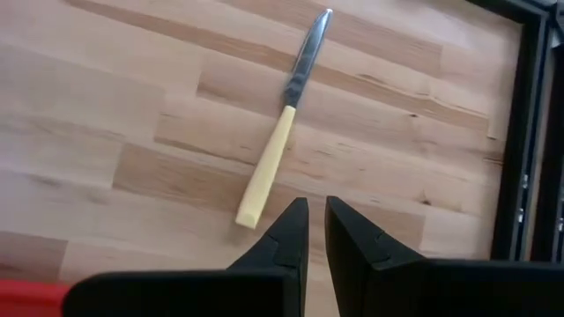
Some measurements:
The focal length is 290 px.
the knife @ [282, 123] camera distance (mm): 254
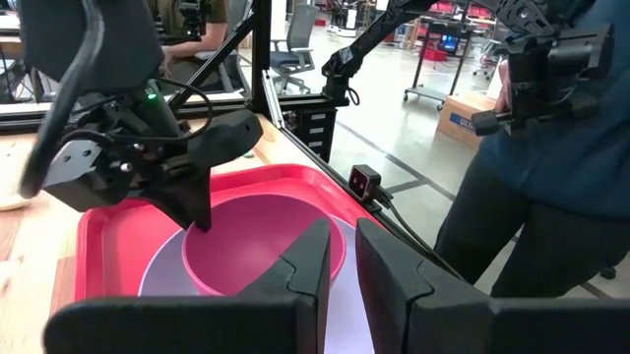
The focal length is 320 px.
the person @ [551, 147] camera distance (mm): 521
